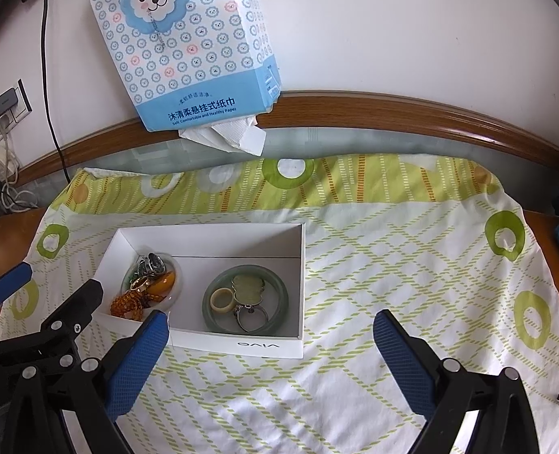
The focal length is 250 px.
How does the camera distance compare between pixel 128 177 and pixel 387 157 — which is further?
pixel 128 177

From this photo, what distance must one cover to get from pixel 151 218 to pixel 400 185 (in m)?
0.307

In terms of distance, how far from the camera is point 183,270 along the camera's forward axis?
22.6 centimetres

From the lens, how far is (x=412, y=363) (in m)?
0.066

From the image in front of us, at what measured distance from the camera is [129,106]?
29.6 centimetres

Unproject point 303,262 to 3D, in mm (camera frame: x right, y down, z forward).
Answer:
(16, 24, 168)

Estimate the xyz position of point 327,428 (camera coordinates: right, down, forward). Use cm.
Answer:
(3.3, 13.1, 12.2)

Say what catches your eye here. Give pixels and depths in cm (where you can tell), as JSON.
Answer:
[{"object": "green-and-white patterned cloth", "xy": [354, 384], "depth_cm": 14.4}, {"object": "tissue pack", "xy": [188, 47], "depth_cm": 17.2}, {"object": "jade bangle", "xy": [285, 298]}, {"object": "cream ring", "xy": [222, 300]}, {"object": "silver ring", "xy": [252, 317]}, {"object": "small white dish", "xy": [176, 290], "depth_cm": 20.4}]

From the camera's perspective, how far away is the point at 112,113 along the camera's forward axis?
0.994 feet

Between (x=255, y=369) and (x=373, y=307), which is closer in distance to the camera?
(x=255, y=369)

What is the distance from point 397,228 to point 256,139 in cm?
18.4

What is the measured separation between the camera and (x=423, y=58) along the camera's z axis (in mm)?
214

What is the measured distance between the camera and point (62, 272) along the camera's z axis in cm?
23.2

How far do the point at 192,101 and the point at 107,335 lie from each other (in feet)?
0.788

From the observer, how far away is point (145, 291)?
7.63 inches

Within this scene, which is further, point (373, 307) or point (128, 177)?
point (128, 177)

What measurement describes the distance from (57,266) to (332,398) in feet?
1.190

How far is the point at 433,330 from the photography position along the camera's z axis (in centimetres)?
16.0
